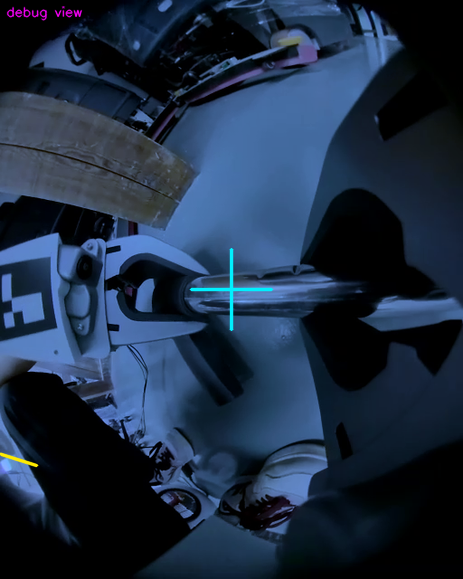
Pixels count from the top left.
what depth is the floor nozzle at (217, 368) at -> 13.6 centimeters
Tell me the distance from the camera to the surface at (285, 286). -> 8.6 centimeters
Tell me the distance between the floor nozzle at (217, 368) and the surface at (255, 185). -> 24.0 centimeters
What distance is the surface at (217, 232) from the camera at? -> 19.9 centimeters
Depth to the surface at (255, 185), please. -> 16.4 centimeters
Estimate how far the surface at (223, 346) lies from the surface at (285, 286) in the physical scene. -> 13.9 centimeters
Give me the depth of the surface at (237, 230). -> 17.9 centimeters
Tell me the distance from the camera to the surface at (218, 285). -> 11.1 centimeters
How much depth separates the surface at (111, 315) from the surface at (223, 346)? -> 9.2 centimeters
